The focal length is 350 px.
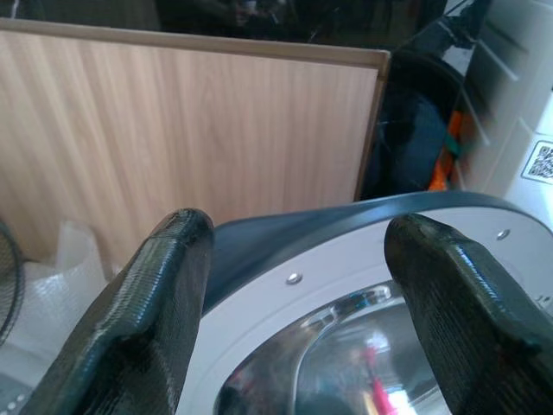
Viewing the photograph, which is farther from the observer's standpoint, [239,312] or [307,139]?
[307,139]

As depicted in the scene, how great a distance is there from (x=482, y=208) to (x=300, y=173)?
14.40 inches

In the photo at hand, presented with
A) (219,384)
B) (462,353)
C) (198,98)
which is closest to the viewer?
(462,353)

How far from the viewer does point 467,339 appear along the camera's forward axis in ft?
0.215

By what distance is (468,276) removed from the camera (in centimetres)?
6.6

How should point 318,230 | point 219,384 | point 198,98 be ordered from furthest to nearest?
point 198,98, point 219,384, point 318,230

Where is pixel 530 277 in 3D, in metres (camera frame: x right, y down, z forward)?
(0.237, 0.065, 0.333)

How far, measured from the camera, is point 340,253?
25.9 centimetres

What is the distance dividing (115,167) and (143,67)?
0.251 metres

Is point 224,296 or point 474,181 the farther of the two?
point 474,181

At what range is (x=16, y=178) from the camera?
882 millimetres

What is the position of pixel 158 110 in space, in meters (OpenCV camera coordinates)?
(-0.218, -0.175, 0.633)

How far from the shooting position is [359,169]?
56.8cm

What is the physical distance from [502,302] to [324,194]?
558 millimetres

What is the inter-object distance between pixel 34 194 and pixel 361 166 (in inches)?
32.61

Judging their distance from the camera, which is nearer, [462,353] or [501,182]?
[462,353]

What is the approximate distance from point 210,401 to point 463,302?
13.44 inches

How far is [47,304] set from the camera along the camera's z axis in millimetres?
708

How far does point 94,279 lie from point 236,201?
0.344m

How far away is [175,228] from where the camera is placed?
0.082 metres

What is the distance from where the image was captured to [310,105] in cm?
53.3

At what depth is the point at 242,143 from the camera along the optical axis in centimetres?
61.2

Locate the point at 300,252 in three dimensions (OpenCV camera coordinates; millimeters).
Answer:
(14, 31, 251)
